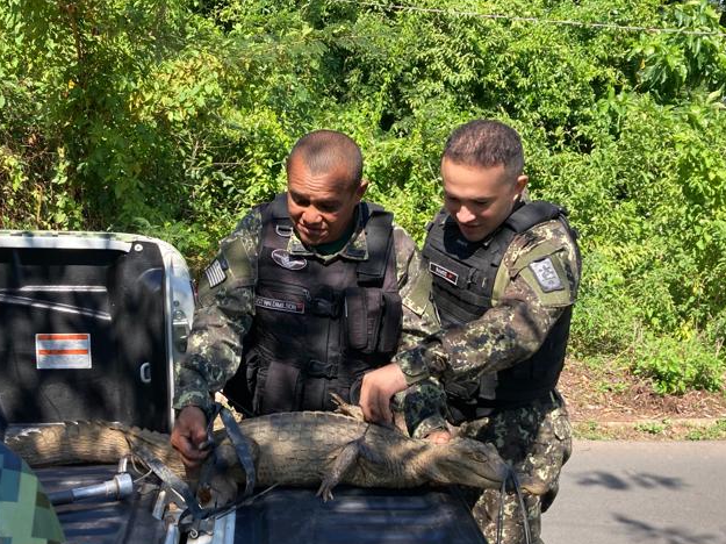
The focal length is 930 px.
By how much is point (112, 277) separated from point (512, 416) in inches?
51.8

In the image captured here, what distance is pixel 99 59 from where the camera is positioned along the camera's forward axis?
5.39 m

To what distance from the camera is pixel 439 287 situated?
2990mm

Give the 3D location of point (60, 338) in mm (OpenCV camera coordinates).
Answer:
(-913, 202, 2794)

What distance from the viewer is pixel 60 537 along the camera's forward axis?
3.44 ft

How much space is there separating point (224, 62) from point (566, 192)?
154 inches

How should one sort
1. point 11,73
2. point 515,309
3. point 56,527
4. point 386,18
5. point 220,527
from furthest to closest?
1. point 386,18
2. point 11,73
3. point 515,309
4. point 220,527
5. point 56,527

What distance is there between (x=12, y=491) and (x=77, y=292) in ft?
5.99

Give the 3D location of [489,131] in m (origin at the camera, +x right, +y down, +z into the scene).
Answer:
(0.37, -0.40, 2.73)

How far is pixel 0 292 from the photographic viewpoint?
2.75 metres

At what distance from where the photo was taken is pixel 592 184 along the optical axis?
843 centimetres

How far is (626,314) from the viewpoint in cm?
706

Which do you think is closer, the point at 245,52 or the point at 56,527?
the point at 56,527

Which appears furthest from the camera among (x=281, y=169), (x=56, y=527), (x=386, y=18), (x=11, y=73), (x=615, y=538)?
(x=386, y=18)

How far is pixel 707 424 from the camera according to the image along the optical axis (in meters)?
6.07

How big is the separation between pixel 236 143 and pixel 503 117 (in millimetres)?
3634

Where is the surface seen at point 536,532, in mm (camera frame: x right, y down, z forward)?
(533, 803, 2832)

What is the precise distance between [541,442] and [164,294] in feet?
4.14

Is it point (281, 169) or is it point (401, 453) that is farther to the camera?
point (281, 169)

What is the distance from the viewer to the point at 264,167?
21.6 feet

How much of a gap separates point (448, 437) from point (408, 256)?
0.59 m

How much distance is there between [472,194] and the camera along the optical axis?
8.79ft

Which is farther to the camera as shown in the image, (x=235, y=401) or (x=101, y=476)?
(x=235, y=401)
